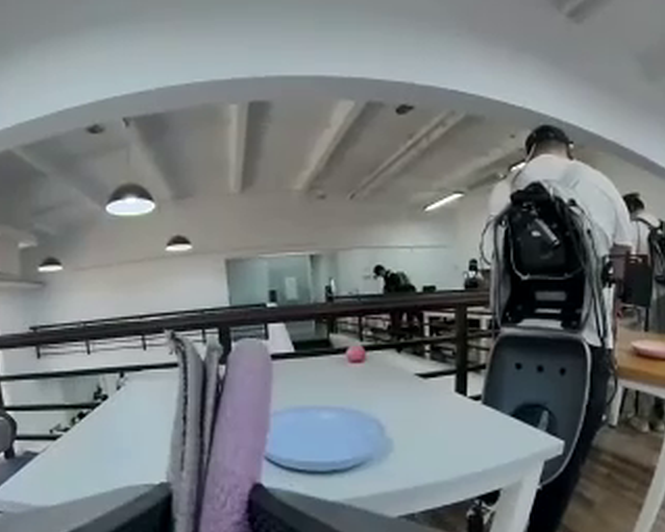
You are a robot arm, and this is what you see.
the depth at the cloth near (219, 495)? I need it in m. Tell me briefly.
It's 0.08 meters away.
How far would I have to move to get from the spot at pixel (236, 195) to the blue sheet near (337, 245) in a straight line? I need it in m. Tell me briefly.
No blue sheet in view, so I can't say.
